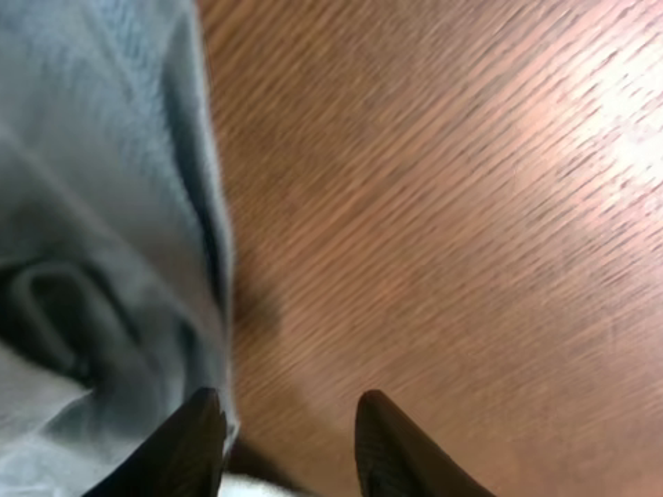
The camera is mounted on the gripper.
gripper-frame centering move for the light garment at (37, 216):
5.9 centimeters to the left, then 3.4 centimeters up
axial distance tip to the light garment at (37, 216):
2.7 centimeters
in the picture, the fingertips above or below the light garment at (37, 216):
below
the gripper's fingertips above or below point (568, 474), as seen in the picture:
above
